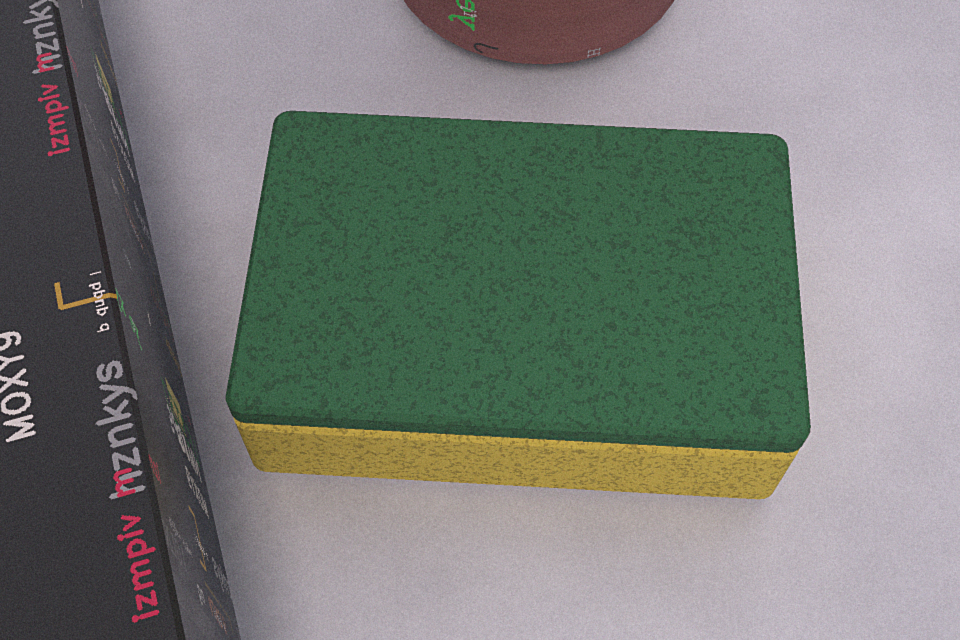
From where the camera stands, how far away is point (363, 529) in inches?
8.36

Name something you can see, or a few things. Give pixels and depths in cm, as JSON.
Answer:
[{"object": "sponge", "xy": [523, 306], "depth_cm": 20.1}]

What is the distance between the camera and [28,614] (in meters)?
0.145

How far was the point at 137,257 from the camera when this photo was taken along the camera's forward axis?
0.676ft

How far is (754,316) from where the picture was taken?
200 millimetres

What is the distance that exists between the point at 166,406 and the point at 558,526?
0.234 feet

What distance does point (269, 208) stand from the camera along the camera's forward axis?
210mm

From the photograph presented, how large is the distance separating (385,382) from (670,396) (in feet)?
0.151

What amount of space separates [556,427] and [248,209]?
0.089 m

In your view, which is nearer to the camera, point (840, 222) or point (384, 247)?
point (384, 247)

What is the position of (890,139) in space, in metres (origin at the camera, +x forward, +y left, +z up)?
(0.254, -0.087, 0.038)

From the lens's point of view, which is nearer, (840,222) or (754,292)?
(754,292)

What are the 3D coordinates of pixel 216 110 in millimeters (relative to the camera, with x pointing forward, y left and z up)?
(257, 56, 45)

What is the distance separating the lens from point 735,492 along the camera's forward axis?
211mm

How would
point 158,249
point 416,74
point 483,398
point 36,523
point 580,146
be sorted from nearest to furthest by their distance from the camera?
point 36,523 < point 483,398 < point 580,146 < point 158,249 < point 416,74

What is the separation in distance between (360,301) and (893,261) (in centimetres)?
11.0

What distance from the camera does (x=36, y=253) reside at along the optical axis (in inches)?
6.69

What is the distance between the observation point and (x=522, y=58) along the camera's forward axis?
254 millimetres
